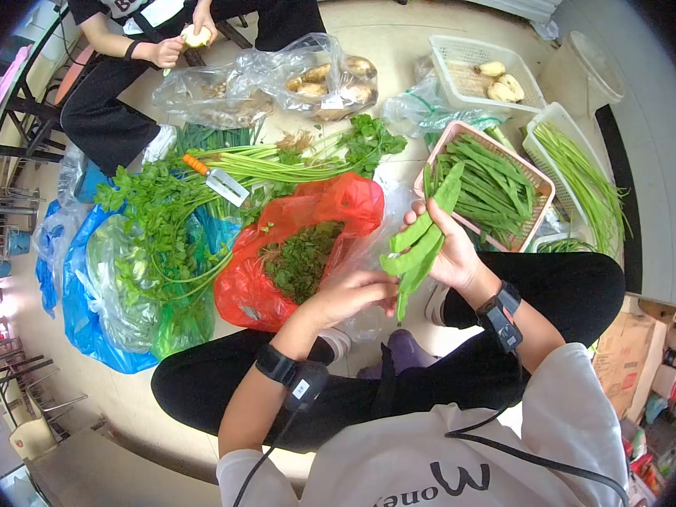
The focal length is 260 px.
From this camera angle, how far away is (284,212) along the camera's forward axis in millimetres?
568

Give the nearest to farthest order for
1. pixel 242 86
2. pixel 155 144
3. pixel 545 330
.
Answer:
1. pixel 545 330
2. pixel 242 86
3. pixel 155 144

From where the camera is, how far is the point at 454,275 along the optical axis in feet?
0.981

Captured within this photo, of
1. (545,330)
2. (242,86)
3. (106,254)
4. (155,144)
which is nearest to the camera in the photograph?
(545,330)

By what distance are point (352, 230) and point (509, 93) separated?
68.1 centimetres

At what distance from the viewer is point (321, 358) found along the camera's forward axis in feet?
1.909

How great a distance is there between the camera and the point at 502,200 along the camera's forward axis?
0.513 metres

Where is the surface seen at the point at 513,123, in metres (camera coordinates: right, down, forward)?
(0.592, -0.448, 0.651)

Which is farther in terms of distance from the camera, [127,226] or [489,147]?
[489,147]

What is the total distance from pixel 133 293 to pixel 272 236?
0.388 metres

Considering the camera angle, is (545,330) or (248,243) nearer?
(545,330)

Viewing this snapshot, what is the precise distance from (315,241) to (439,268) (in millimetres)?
373

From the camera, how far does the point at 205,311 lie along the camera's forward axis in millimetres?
627

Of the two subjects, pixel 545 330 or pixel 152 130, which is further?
pixel 152 130

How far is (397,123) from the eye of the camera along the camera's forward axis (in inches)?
25.71

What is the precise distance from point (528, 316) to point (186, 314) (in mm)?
686

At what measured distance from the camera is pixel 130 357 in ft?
1.876

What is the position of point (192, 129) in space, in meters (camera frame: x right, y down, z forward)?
(-0.490, -0.431, 0.711)

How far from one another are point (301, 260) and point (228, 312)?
0.222 m

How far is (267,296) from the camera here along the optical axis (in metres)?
0.653

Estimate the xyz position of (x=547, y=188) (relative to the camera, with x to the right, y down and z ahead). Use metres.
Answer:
(0.528, -0.175, 0.486)

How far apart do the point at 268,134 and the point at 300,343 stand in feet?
2.191

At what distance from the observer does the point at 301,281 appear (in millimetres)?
674
